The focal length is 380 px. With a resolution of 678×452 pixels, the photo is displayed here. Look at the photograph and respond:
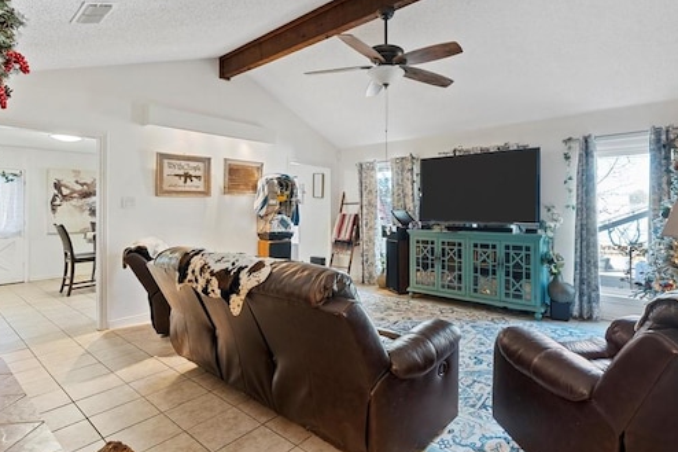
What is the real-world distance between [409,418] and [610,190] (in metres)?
3.91

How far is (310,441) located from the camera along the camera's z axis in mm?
2159

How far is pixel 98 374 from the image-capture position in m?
3.16

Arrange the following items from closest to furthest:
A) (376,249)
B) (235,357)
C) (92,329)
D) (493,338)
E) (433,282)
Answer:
(235,357) < (493,338) < (92,329) < (433,282) < (376,249)

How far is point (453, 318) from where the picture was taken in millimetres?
4394

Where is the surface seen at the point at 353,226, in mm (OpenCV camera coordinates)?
(286, -14, 6725)

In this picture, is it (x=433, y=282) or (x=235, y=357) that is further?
(x=433, y=282)

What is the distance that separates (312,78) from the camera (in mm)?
5003

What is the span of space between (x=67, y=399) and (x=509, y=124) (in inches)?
202

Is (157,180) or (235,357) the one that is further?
(157,180)

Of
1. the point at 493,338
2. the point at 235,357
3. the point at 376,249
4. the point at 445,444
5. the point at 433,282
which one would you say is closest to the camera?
the point at 445,444

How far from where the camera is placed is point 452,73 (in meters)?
4.13

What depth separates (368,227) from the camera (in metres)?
6.39

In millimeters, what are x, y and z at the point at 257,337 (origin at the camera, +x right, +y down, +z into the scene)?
(-427, 595, 2158)

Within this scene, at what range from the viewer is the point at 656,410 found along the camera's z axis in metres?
1.22

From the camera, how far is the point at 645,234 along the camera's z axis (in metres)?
3.97

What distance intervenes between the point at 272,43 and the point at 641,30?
11.6 feet

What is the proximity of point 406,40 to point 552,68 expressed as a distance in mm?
1517

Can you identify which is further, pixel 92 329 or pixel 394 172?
pixel 394 172

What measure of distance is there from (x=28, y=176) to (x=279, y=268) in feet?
23.1

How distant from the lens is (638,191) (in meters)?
3.98

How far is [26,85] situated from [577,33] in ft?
16.5

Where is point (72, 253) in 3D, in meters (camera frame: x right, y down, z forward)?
(-3.68, 0.36, 5.77)
